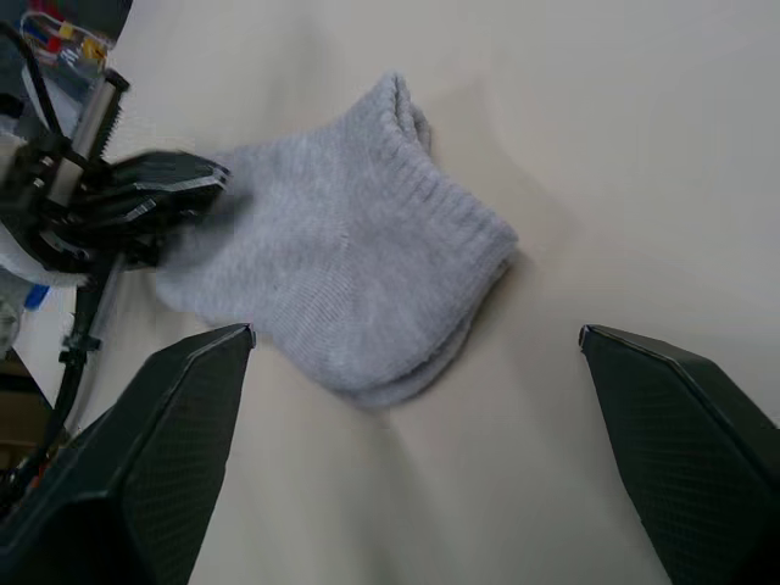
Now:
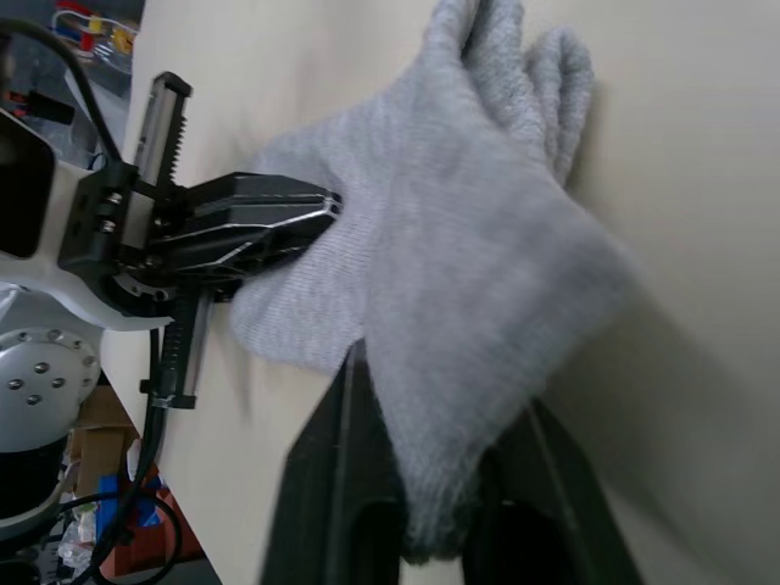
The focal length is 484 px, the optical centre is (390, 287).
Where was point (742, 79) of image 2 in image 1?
[510, 145]
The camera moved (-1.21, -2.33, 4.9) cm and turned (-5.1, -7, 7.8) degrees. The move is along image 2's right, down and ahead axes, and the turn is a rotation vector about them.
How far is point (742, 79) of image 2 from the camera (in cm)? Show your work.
In image 1: (510, 145)
Lens distortion: small
Without the rotation = (510, 145) rotated by (5.1, 7, -7.8) degrees = (555, 70)
Parallax in x = 555 - 742 = -187 px
Pixels from centre = 555 - 390 = 165 px
Depth = (focal length * move right - pixels from centre * move ahead) / parallax = (484 * (-1.21) - 165 * 4.9) / (-187) = (-585.64 - 808.5) / (-187) = -1394.14 / (-187) = 7.5 cm
